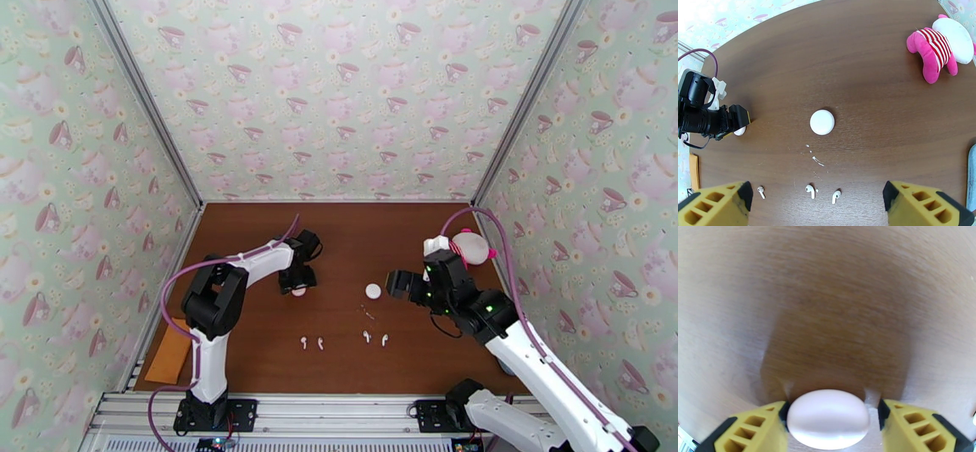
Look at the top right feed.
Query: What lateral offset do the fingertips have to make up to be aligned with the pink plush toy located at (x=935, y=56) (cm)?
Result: Right 21.1 cm.
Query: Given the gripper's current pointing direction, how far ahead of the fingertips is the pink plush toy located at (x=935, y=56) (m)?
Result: 0.180 m.
